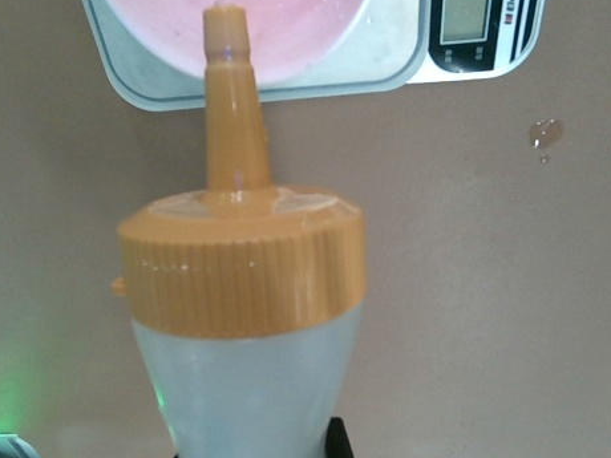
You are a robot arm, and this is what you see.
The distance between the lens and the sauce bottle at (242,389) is 10.0 cm.
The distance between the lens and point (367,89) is 24.2 cm.
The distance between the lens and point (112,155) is 30.5 cm.
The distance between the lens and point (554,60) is 26.8 cm.
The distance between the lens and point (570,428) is 45.8 cm.
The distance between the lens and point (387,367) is 41.1 cm.
